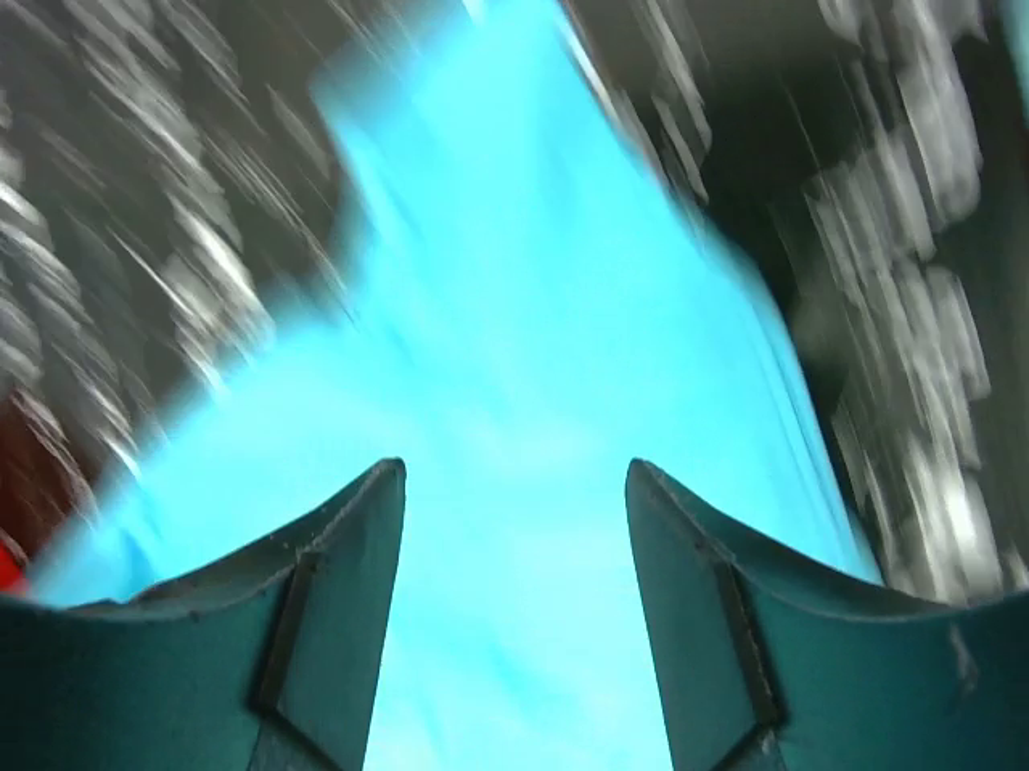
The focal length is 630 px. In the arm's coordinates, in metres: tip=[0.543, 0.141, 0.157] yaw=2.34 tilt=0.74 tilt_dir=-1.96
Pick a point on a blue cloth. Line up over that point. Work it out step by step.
Blue cloth: at (552, 330)
Spot straight below the gripper: (625, 374)
Gap right in the image ≈ -0.032 m
Gap up in the image ≈ 0.019 m
Image right, in the arm's axes = (cos(yaw), sin(yaw)) = (cos(2.34), sin(2.34)) = (-0.696, 0.718)
Image up, in the arm's axes = (-sin(yaw), cos(yaw)) = (-0.718, -0.696)
Move = gap right × image right + gap up × image up = -0.032 × (-0.696, 0.718) + 0.019 × (-0.718, -0.696) = (0.009, -0.036) m
Goal = tip + move = (0.543, 0.141) + (0.009, -0.036) = (0.552, 0.105) m
Distance to move = √(0.009² + (-0.036)²) = 0.037 m
Lined up to begin with (within 0.02 m)? 0.037 ≥ 0.02, so no
